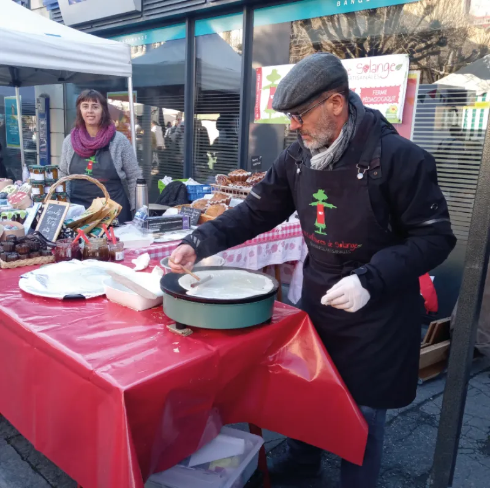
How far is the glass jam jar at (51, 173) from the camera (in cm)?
335.5
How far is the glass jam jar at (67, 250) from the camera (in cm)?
242.4
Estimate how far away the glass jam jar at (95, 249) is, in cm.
244.5
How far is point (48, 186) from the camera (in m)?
3.352
